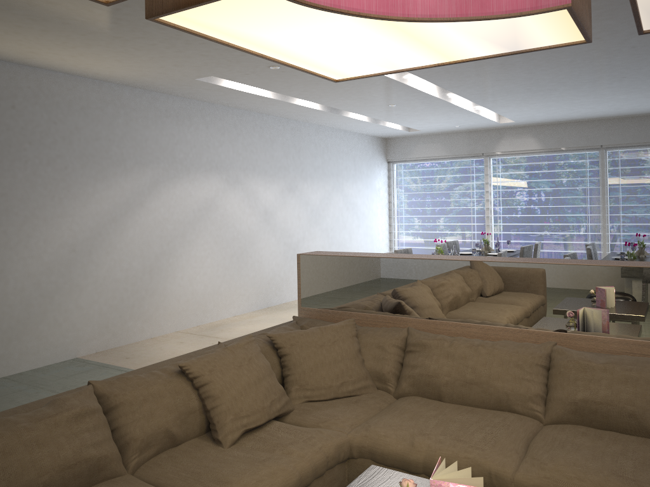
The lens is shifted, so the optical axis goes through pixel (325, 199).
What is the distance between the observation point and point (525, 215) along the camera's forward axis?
909 cm

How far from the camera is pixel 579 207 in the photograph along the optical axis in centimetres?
866

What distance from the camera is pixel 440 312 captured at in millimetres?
2922

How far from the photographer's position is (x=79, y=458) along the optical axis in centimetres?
176

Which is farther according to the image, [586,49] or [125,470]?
[586,49]

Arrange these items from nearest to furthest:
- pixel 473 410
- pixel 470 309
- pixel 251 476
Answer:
1. pixel 251 476
2. pixel 473 410
3. pixel 470 309

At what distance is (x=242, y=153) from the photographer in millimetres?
6884

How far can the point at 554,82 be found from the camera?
567cm

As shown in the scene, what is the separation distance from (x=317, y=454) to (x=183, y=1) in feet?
5.40

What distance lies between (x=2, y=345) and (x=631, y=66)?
5.85 m

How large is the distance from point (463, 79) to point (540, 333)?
3.35 metres

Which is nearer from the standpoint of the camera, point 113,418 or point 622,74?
point 113,418

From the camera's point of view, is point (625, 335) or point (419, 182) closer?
point (625, 335)

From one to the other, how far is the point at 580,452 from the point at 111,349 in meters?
4.34

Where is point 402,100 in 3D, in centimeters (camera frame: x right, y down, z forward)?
(89, -115, 651)

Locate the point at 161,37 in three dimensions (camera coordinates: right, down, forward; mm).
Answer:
(-1143, -1136, 3924)

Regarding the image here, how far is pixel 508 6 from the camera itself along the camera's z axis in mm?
1807

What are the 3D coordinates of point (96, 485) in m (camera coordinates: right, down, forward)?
(-0.74, 0.93, 1.83)

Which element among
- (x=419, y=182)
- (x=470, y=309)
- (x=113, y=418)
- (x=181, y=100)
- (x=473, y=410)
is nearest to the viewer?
(x=113, y=418)

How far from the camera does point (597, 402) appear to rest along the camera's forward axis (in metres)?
2.18

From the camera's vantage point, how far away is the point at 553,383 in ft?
7.68

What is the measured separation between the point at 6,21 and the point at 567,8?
3334mm

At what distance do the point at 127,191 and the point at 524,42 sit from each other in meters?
4.28
